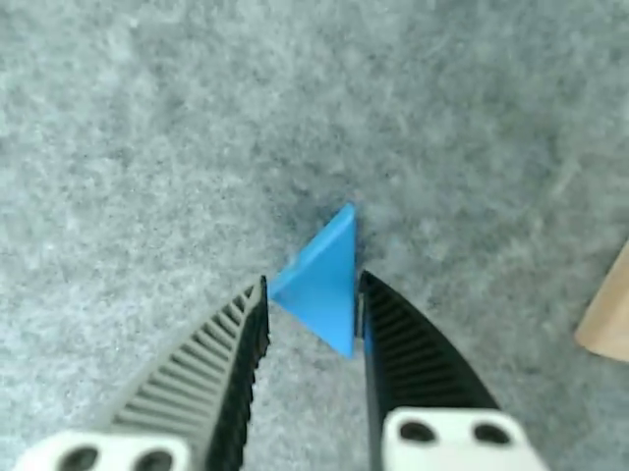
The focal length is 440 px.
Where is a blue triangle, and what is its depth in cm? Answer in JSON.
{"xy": [324, 279], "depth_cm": 12.4}
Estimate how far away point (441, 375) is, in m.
0.089
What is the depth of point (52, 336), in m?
0.140
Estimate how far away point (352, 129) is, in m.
0.122
